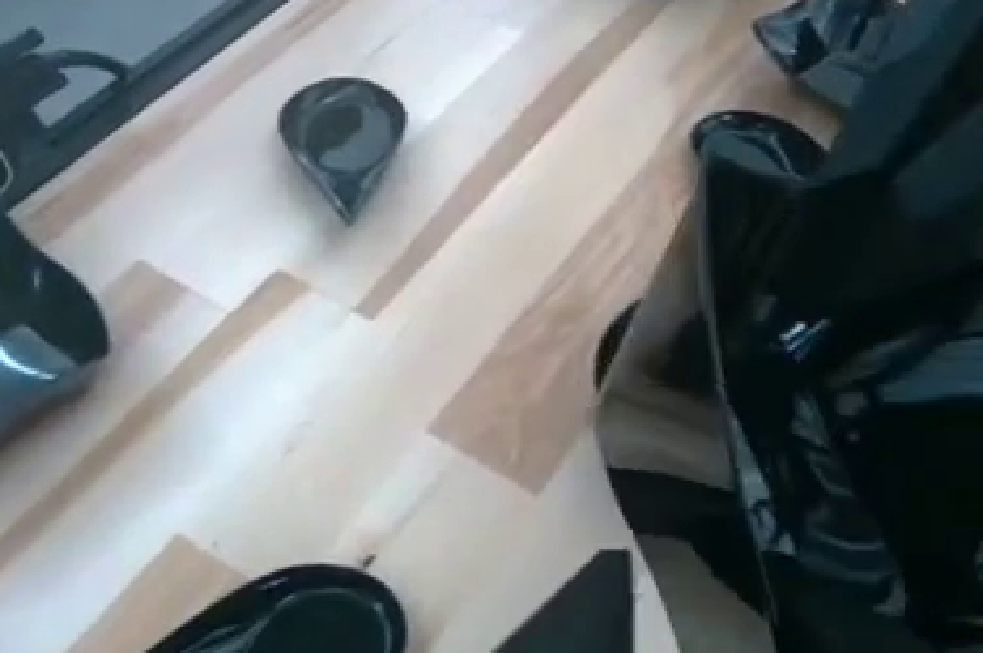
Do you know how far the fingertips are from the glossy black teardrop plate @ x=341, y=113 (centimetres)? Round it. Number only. 31
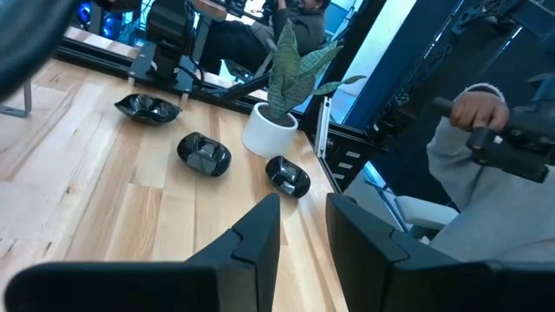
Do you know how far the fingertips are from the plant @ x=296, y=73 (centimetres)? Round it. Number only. 41
